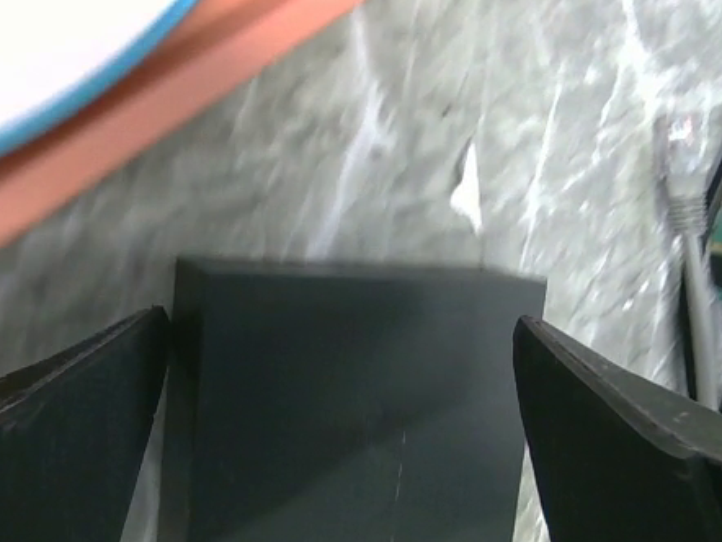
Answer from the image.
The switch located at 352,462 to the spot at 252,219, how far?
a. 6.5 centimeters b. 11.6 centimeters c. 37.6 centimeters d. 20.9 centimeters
a
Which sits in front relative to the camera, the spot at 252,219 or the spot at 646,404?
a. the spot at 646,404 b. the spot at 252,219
a
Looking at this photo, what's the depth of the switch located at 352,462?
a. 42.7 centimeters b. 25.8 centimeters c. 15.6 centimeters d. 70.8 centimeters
c
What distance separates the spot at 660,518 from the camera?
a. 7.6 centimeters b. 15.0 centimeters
a
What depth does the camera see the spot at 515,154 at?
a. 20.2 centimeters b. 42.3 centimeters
a
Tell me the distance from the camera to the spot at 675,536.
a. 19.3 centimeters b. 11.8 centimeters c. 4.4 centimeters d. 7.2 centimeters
d
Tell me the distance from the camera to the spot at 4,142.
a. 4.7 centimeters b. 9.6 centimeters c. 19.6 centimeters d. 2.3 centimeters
b
